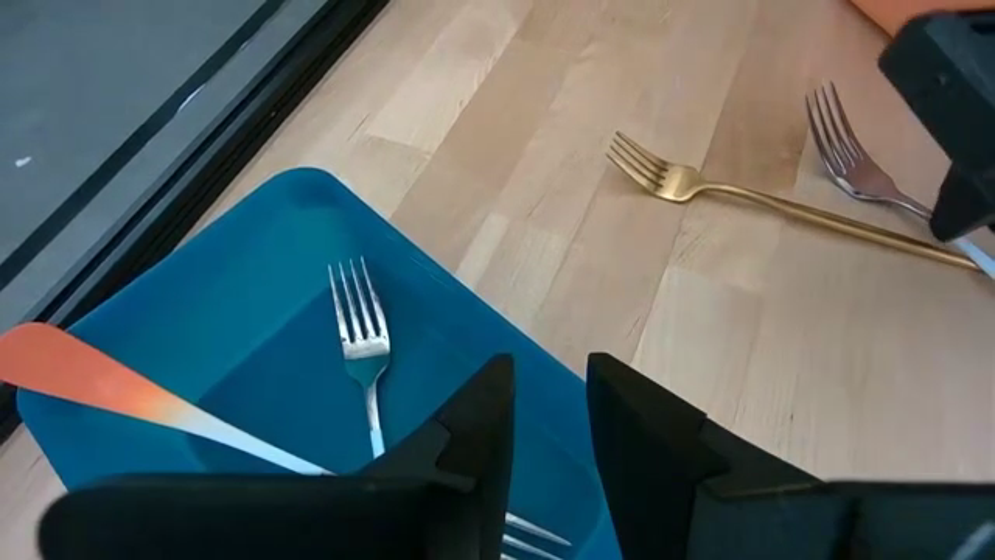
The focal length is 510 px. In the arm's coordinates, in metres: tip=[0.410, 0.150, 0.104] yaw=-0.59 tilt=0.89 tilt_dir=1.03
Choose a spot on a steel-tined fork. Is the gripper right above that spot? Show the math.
Steel-tined fork: pixel (364, 335)
Spot straight below the gripper: (543, 470)
Offset right in the image ~ -0.081 m
Offset up in the image ~ 0.059 m
Image right, in the arm's axes = (cos(yaw), sin(yaw)) = (cos(-0.59), sin(-0.59)) = (0.831, -0.556)
Image up, in the arm's axes = (-sin(yaw), cos(yaw)) = (0.556, 0.831)
Move = offset right * image right + offset up * image up = -0.081 * (0.831, -0.556) + 0.059 * (0.556, 0.831) = (-0.035, 0.094) m
Target = tip + move = (0.410, 0.150) + (-0.035, 0.094) = (0.375, 0.244) m
Distance to move = sqrt((-0.035)**2 + 0.094**2) = 0.100 m
Lined up (within 0.02 m)? 0.100 >= 0.02, so no
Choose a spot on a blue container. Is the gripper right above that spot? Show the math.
Blue container: pixel (219, 324)
Spot straight below the gripper: (543, 470)
Offset right in the image ~ -0.137 m
Offset up in the image ~ 0.056 m
Image right, in the arm's axes = (cos(yaw), sin(yaw)) = (cos(-0.59), sin(-0.59)) = (0.831, -0.556)
Image up, in the arm's axes = (-sin(yaw), cos(yaw)) = (0.556, 0.831)
Move = offset right * image right + offset up * image up = -0.137 * (0.831, -0.556) + 0.056 * (0.556, 0.831) = (-0.083, 0.123) m
Target = tip + move = (0.410, 0.150) + (-0.083, 0.123) = (0.327, 0.273) m
Distance to move = sqrt((-0.083)**2 + 0.123**2) = 0.148 m
Lined up (within 0.02 m)? 0.148 >= 0.02, so no
